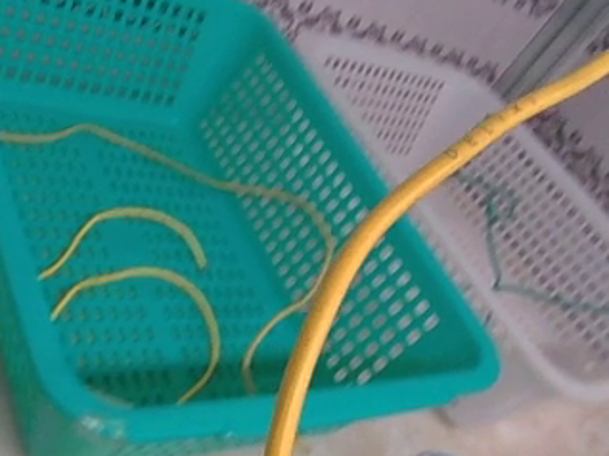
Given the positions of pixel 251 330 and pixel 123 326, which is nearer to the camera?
pixel 123 326

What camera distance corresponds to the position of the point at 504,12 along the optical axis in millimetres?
785

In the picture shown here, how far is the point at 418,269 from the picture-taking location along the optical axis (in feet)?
1.465

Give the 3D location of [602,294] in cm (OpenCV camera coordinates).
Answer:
(25.4, 5.7, 65.7)

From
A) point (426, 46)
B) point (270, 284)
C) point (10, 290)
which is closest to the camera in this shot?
point (10, 290)

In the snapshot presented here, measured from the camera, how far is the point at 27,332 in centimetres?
25.5

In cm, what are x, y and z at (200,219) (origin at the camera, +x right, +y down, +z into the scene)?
(-7.3, -0.6, 52.5)

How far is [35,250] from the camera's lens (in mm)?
422

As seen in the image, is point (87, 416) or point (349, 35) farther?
point (349, 35)

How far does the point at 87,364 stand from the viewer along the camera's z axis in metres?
0.387

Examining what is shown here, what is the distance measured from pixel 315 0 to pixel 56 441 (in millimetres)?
473

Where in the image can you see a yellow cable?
(420,186)

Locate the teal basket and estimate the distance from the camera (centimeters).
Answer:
[234,416], 28.0 centimeters

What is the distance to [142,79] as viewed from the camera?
560mm

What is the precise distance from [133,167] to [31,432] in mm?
247

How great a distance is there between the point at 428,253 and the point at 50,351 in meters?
0.254

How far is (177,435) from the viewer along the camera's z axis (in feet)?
0.856

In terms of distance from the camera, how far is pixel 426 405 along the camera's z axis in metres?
0.350

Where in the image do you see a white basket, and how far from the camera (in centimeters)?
(560, 309), 67.6 centimeters

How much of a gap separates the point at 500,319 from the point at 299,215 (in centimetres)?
14.8
